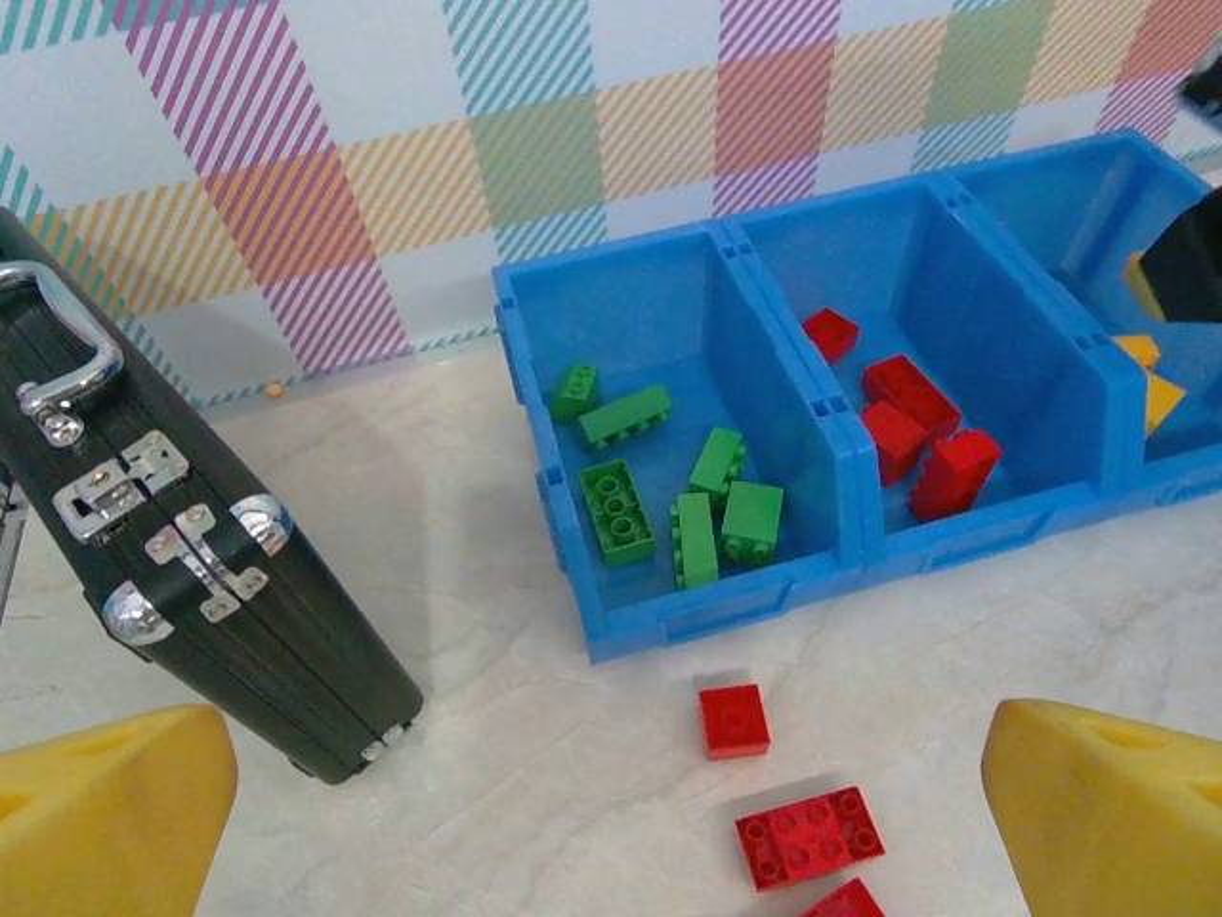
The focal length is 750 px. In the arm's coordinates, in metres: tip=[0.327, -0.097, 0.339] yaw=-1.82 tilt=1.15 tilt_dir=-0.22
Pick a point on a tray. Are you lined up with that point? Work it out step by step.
Tray: at (764, 608)
Spot straight below the gripper: below the picture
Offset right in the picture ≈ 0.074 m
Offset up in the picture ≈ 0.169 m
Picture right, in the arm's axes = (cos(yaw), sin(yaw)) = (cos(-1.82), sin(-1.82)) = (-0.247, -0.969)
Picture up, in the arm's axes = (-sin(yaw), cos(yaw)) = (0.969, -0.247)
Move = offset right × picture right + offset up × picture up = 0.074 × (-0.247, -0.969) + 0.169 × (0.969, -0.247) = (0.145, -0.113) m
Goal = tip + move = (0.327, -0.097) + (0.145, -0.113) = (0.472, -0.210) m
Distance to move = √(0.145² + (-0.113)²) = 0.184 m
Lined up (within 0.02 m)? 0.184 ≥ 0.02, so no
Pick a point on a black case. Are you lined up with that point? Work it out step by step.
Black case: at (172, 554)
Spot straight below the gripper: below the picture
Offset right in the picture ≈ -0.146 m
Offset up in the picture ≈ 0.101 m
Picture right, in the arm's axes = (cos(yaw), sin(yaw)) = (cos(-1.82), sin(-1.82)) = (-0.247, -0.969)
Picture up, in the arm's axes = (-sin(yaw), cos(yaw)) = (0.969, -0.247)
Move = offset right × picture right + offset up × picture up = -0.146 × (-0.247, -0.969) + 0.101 × (0.969, -0.247) = (0.134, 0.117) m
Goal = tip + move = (0.327, -0.097) + (0.134, 0.117) = (0.461, 0.020) m
Distance to move = √(0.134² + 0.117²) = 0.178 m
Lined up (within 0.02 m)? 0.178 ≥ 0.02, so no
